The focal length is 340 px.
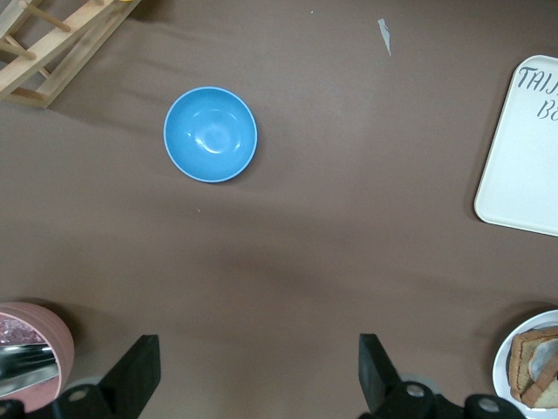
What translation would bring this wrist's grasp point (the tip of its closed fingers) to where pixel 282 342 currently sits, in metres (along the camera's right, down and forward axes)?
(0.012, 0.170, 0.441)

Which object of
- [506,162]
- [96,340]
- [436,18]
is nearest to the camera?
[436,18]

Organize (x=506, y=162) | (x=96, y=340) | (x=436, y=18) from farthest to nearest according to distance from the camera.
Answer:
(x=96, y=340) > (x=506, y=162) > (x=436, y=18)

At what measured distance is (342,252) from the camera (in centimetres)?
57.5

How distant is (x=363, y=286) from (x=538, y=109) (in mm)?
399

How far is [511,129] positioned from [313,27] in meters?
0.353

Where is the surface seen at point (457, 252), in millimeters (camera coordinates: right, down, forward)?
(301, 68, 577)

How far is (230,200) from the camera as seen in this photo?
0.557m

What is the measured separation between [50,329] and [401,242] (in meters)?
0.582

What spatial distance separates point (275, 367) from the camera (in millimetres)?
615

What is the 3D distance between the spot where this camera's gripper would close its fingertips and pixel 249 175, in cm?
40.7

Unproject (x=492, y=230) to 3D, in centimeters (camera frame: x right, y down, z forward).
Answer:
(35.8, 3.0, 57.0)

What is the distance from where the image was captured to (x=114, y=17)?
48.9 centimetres

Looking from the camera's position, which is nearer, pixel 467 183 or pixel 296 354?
pixel 467 183

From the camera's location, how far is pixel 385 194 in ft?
1.829

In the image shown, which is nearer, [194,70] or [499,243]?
[194,70]

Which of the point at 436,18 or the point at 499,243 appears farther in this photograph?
the point at 499,243

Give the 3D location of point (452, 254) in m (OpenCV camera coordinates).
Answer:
(0.292, 0.071, 0.577)

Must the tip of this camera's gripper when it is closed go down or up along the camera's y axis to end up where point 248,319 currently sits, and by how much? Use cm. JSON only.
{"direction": "down", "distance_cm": 12.4}

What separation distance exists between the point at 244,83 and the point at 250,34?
2.82 inches

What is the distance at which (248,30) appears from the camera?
0.509 m

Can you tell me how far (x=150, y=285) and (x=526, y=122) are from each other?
26.64 inches

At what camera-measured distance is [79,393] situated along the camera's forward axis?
0.103 m

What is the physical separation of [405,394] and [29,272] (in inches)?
26.55

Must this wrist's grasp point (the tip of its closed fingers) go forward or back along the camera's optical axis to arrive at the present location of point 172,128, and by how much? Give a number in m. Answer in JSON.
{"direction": "forward", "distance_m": 0.332}

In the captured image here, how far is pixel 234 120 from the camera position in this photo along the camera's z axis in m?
0.514

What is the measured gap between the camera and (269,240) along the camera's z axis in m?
0.570
